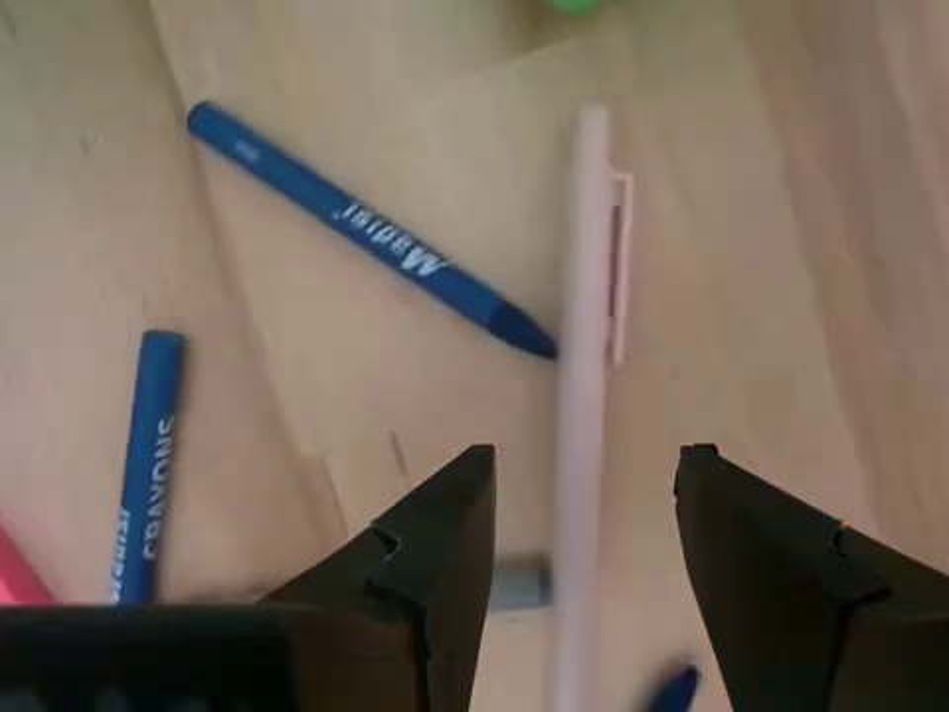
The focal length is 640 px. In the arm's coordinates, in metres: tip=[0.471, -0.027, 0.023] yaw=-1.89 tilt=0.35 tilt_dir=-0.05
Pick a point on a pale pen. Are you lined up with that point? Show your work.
Pale pen: pixel (588, 376)
Going straight down, the gripper lands at: (595, 448)
Error right in the picture ≈ -0.001 m
Error up in the picture ≈ 0.015 m
Picture right, in the arm's axes = (cos(yaw), sin(yaw)) = (cos(-1.89), sin(-1.89)) = (-0.314, -0.949)
Picture up, in the arm's axes = (-sin(yaw), cos(yaw)) = (0.949, -0.314)
Move = error right × picture right + error up × picture up = -0.001 × (-0.314, -0.949) + 0.015 × (0.949, -0.314) = (0.015, -0.004) m
Target = tip + move = (0.471, -0.027) + (0.015, -0.004) = (0.486, -0.031) m
Length of the move = √(0.015² + (-0.004)²) = 0.016 m
Lined up (within 0.02 m)? 0.016 < 0.02, so yes
